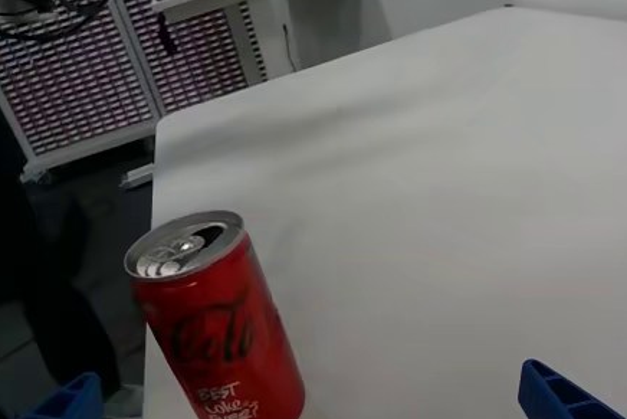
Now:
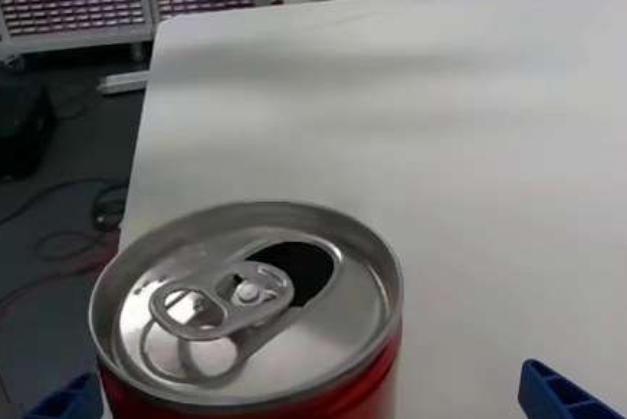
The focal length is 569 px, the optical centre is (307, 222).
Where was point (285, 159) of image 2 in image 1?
[255, 203]
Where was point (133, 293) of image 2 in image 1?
[142, 256]
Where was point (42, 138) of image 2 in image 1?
[79, 241]
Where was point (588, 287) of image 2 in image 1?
[446, 240]
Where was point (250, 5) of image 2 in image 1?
[245, 81]
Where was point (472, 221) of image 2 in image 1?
[378, 216]
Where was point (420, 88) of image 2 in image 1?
[354, 132]
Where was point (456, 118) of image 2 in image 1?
[377, 149]
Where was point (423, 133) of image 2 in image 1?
[352, 164]
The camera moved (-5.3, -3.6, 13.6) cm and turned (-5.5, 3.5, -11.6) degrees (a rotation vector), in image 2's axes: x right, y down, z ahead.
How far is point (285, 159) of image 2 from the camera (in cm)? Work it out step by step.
In image 1: (255, 203)
Lens distortion: small
With the camera's turn undone = (255, 203) rotated by (5.5, -3.5, 11.6) degrees = (230, 134)
Shift in x = 230 - 285 = -55 px
Pixels from centre = 230 - 307 = -77 px
Depth = (focal length * move right - pixels from centre * move ahead) / shift = (569 * (-5.3) - (-77) * 13.6) / (-55) = (-3015.7 - (-1047.2)) / (-55) = -1968.5 / (-55) = 35.8 cm
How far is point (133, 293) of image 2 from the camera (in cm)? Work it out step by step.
In image 1: (142, 256)
Lens distortion: small
With the camera's turn undone = (142, 256) rotated by (5.5, -3.5, 11.6) degrees = (105, 164)
Shift in y = 164 - 293 = -129 px
Pixels from centre = 164 - 222 = -58 px
Depth = (focal length * move down - pixels from centre * move ahead) / shift = (569 * (-3.6) - (-58) * 13.6) / (-129) = (-2048.4 - (-788.8)) / (-129) = -1259.6 / (-129) = 9.8 cm
